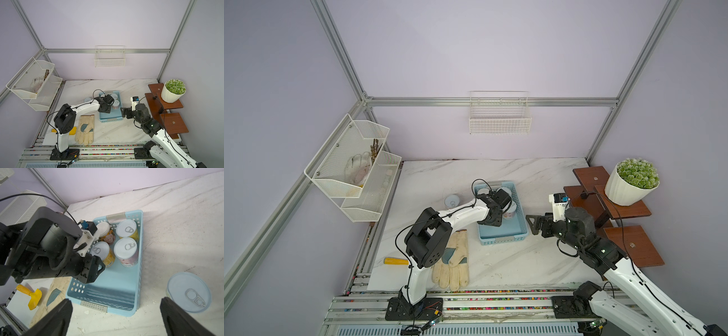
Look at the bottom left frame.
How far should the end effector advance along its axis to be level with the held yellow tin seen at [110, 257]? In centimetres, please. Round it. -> 23 centimetres
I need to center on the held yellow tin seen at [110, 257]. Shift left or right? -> left
